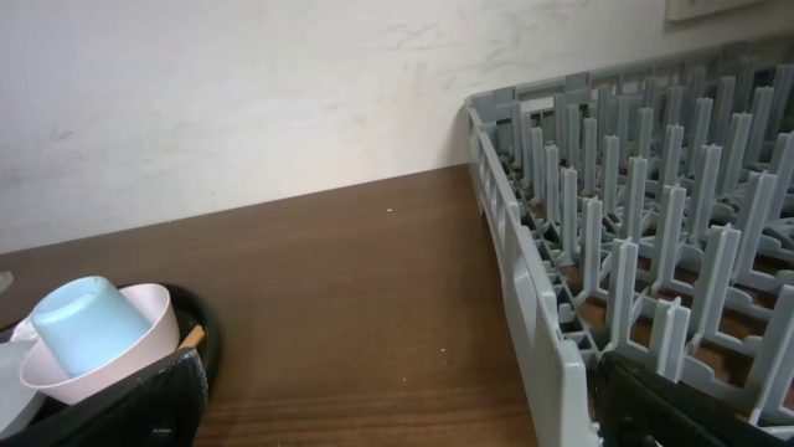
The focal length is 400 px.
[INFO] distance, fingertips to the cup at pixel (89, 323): 34.0 cm.
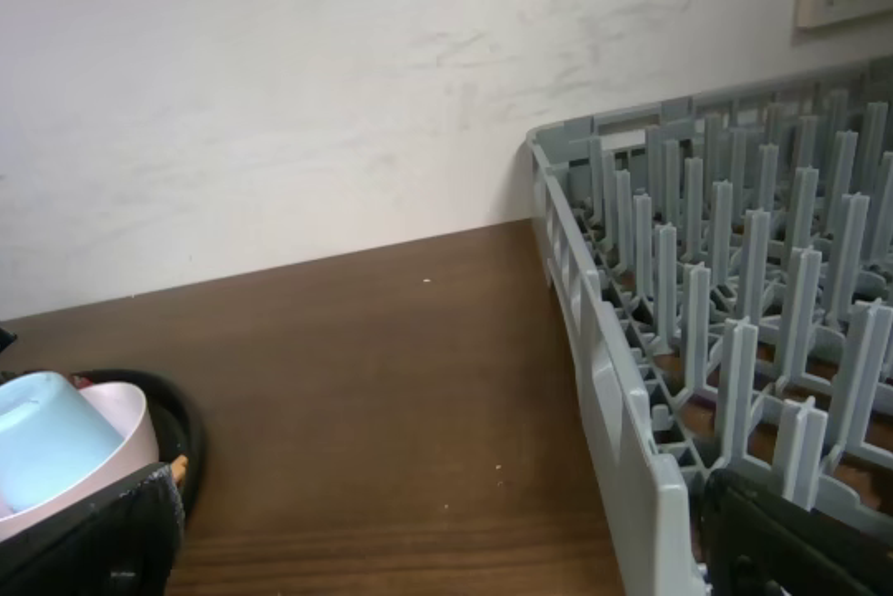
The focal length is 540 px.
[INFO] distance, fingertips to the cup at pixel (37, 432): 33.5 cm.
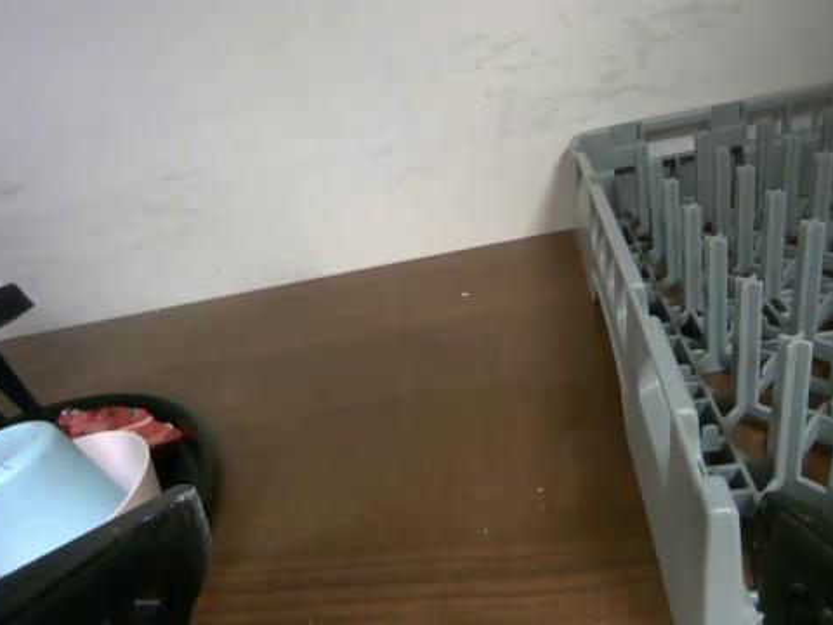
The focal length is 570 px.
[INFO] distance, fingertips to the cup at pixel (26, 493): 31.4 cm.
